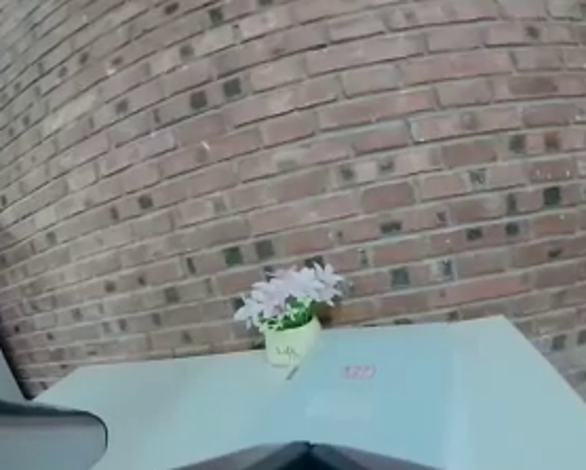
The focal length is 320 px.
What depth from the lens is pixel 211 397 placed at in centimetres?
54.6

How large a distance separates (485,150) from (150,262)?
796 millimetres

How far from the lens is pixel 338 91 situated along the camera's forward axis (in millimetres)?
623

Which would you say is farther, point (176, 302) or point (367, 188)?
point (176, 302)

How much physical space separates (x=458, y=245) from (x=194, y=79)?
666 mm

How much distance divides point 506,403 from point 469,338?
0.202m

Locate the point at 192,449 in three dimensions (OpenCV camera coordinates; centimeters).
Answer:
(-15.8, 31.9, 40.3)

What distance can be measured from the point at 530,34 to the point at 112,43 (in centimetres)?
93.3

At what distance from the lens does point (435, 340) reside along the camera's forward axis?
0.450 metres

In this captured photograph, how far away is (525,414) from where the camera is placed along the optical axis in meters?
0.305

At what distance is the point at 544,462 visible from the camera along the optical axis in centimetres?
22.8

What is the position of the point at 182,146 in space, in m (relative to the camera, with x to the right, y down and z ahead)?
(-0.246, -0.201, 0.699)

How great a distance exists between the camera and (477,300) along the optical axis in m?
0.621

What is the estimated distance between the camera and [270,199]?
0.680m

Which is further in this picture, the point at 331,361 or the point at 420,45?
the point at 420,45

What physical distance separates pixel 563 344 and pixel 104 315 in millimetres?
1218

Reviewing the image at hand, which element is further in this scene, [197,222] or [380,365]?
[197,222]

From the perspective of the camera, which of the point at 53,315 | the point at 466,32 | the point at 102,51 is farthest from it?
the point at 53,315

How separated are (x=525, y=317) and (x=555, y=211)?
0.245 m

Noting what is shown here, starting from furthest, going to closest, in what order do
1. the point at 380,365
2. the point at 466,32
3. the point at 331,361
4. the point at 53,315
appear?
the point at 53,315
the point at 466,32
the point at 331,361
the point at 380,365

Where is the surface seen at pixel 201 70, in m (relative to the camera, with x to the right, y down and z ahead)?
(-0.199, -0.362, 0.667)

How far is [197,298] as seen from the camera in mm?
748

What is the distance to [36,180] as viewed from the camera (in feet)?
2.617
